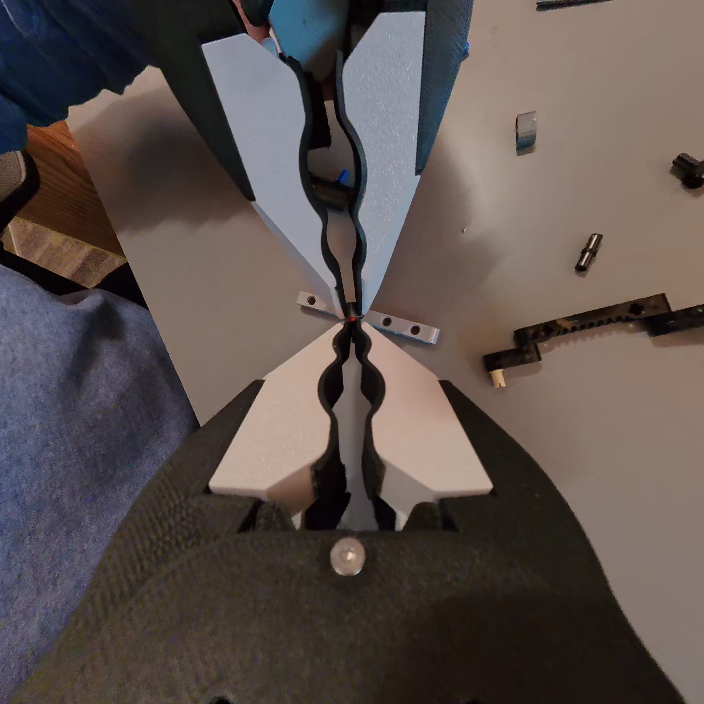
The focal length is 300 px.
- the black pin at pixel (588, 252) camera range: 131 millimeters
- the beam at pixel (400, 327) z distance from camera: 161 millimeters
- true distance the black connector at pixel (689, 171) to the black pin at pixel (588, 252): 46 millimeters
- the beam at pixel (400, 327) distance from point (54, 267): 2518 millimeters
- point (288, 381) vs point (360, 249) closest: Point (288, 381)
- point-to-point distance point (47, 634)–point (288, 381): 172 millimeters
